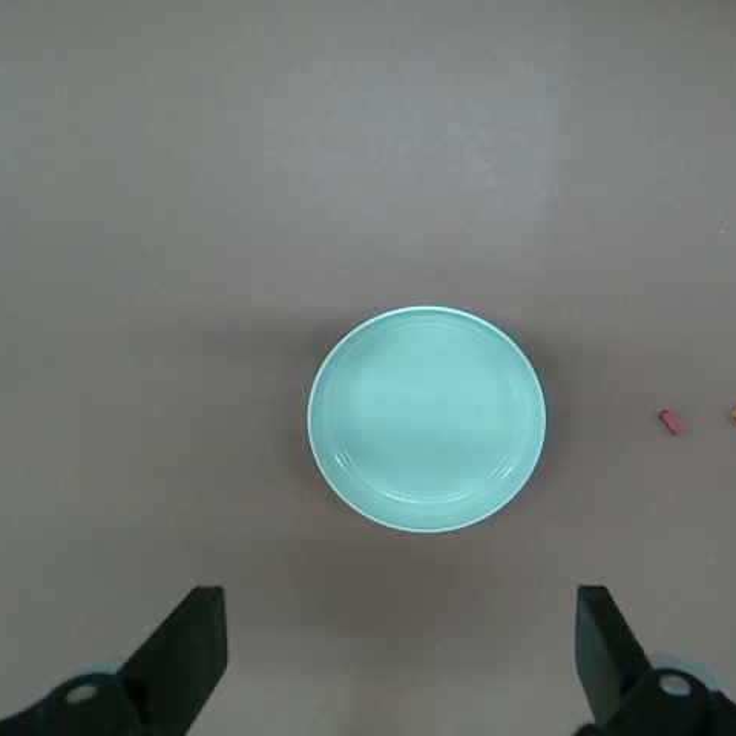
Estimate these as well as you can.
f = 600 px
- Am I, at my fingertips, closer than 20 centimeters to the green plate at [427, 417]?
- No
